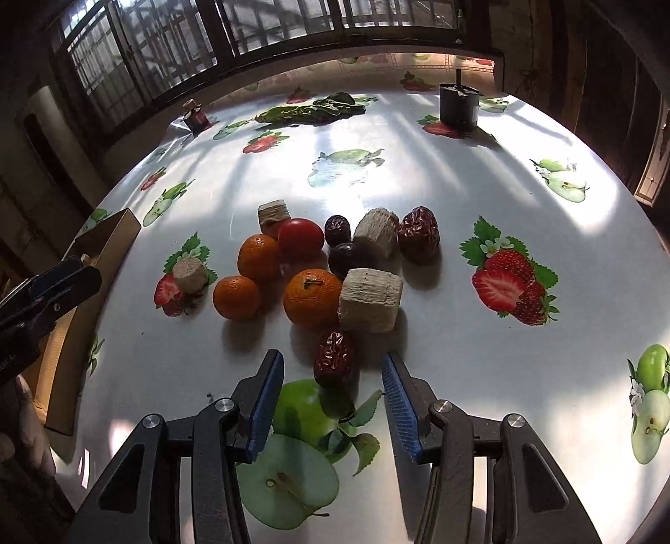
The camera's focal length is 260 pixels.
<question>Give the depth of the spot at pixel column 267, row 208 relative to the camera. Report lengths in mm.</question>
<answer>182 millimetres.</answer>
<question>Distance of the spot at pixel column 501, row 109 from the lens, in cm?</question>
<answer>29.7 centimetres.</answer>
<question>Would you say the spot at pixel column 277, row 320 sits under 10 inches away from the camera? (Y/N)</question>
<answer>Y.</answer>
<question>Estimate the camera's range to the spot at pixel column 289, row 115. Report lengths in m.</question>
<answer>0.363 metres.</answer>
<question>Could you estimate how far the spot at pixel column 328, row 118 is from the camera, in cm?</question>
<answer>34.4 centimetres.</answer>
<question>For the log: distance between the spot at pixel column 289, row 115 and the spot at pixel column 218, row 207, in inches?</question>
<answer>9.5 inches.</answer>
